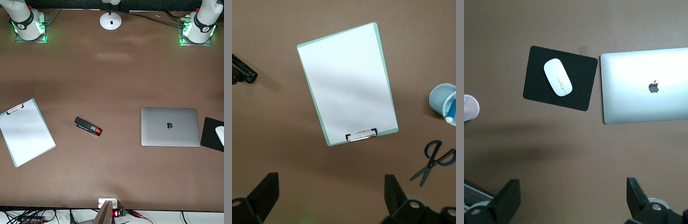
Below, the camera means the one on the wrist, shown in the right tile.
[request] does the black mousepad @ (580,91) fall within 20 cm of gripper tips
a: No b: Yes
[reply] a
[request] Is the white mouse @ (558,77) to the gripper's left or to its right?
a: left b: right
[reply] a
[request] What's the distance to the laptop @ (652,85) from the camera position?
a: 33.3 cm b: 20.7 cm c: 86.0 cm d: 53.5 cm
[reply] d
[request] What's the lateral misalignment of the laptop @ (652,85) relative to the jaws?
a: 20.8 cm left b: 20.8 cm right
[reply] b
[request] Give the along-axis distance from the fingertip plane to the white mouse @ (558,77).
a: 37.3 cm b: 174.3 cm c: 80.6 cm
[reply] a
